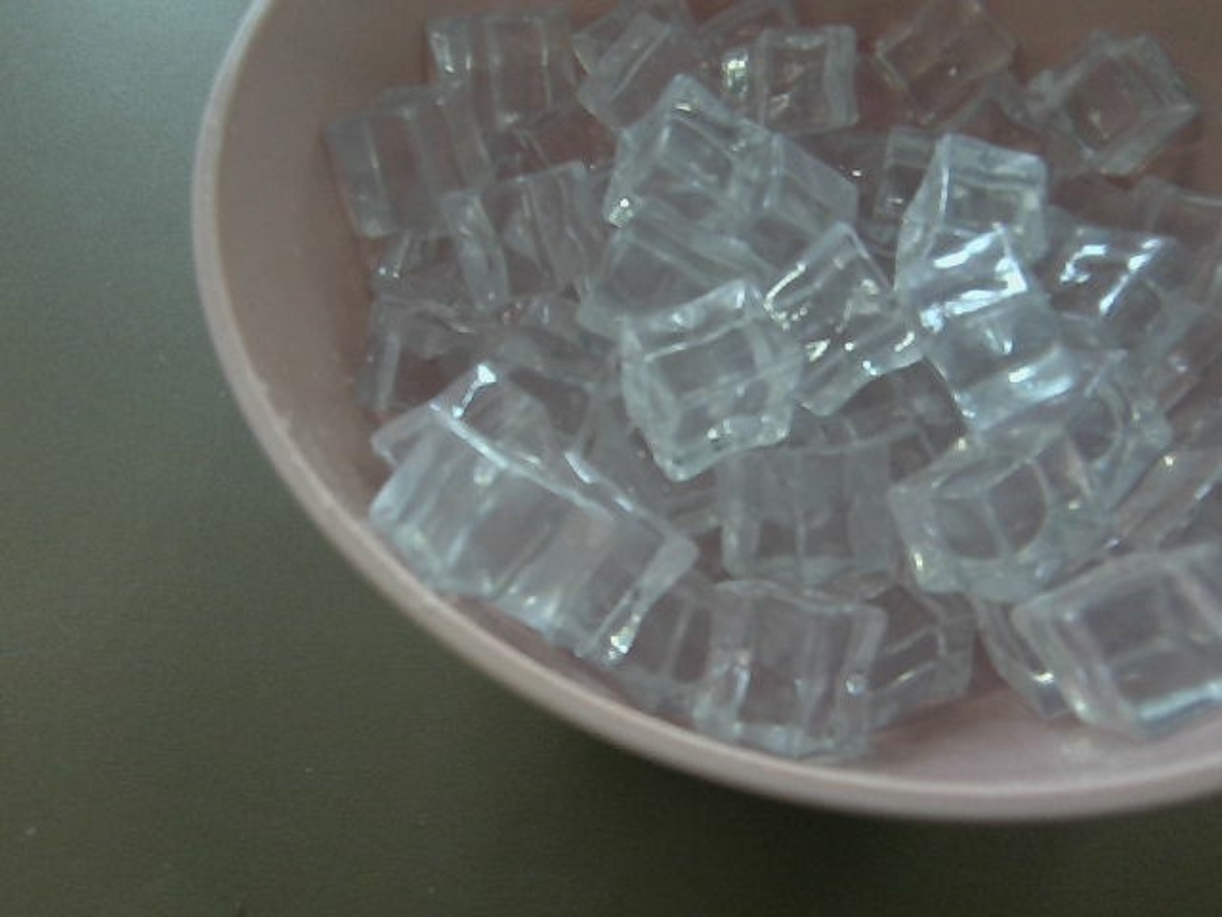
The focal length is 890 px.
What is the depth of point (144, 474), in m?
0.22
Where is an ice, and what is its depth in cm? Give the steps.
Pixel: (1127, 635)
Opposite edges: (1117, 558), (1117, 730)
Size in the image = 730 - 558 = 172 px
Real size ≈ 2.7 cm
Distance from the camera = focal length · real size / size in the image = 890 · 2.7 / 172 = 14.0 cm
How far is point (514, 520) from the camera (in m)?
0.14
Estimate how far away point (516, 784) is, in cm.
18.8
